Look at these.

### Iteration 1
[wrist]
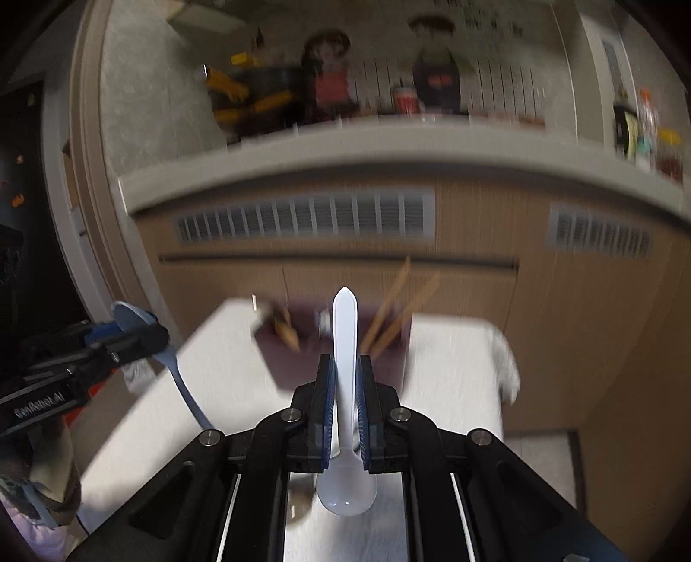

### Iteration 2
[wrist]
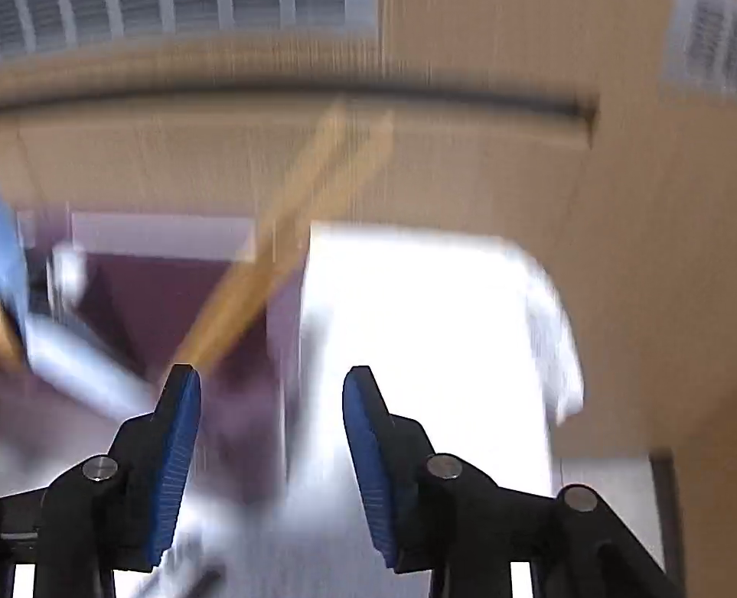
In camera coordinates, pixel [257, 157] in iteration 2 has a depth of 31.1 cm.
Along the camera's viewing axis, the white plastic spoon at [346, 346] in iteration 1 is 12.2 cm out.
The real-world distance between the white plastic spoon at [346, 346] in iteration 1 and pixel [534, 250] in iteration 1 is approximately 39.6 cm.
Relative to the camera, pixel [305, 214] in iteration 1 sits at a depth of 44.6 cm.
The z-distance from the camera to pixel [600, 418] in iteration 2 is 57.7 cm.
